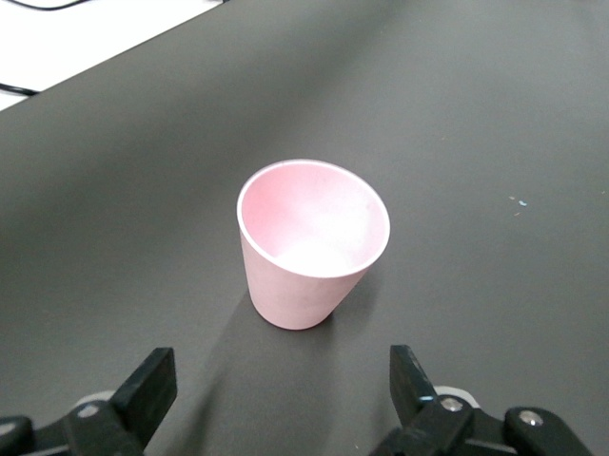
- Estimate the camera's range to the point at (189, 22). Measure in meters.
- Around 0.460 m.
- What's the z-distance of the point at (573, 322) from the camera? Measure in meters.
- Roughly 0.265 m.
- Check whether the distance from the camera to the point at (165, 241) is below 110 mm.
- No
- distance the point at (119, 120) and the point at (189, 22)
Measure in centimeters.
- Somewhere around 21.7 cm.
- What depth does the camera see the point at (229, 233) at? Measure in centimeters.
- I'd say 26.4 cm.
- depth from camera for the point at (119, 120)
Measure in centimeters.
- Roughly 32.2 cm from the viewpoint.
